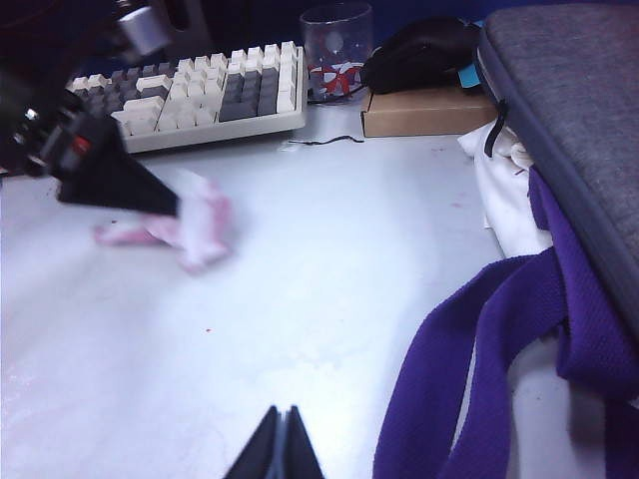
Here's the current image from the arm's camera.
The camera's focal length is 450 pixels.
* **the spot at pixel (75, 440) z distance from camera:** 0.24 m
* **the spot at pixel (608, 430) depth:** 0.21 m
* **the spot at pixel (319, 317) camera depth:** 0.29 m
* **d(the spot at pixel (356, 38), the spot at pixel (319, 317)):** 0.34 m
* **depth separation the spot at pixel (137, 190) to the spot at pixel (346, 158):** 0.12 m
